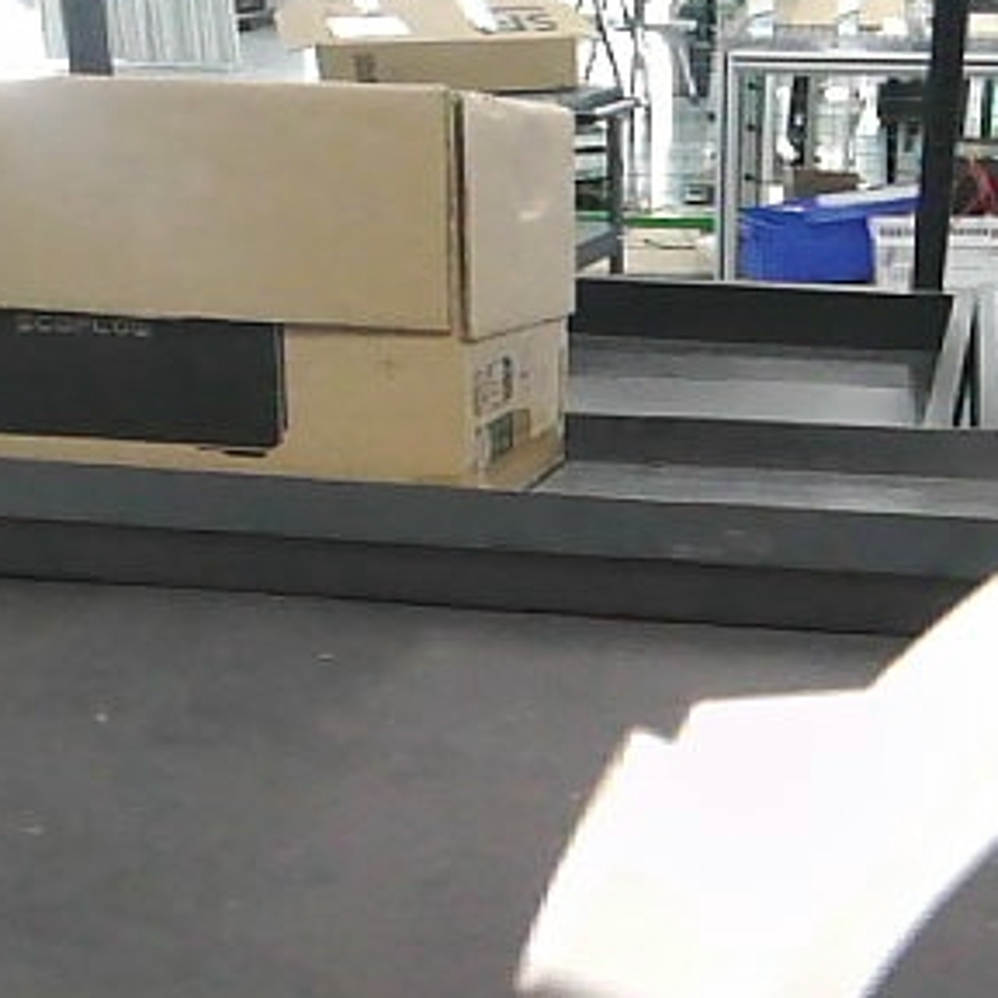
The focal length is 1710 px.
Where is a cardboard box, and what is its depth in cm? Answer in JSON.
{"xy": [81, 268], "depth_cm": 99.1}
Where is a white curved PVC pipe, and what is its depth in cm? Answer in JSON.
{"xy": [757, 857], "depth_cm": 9.4}
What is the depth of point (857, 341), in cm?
183.1
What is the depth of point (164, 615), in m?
1.013
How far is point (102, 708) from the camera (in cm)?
90.8
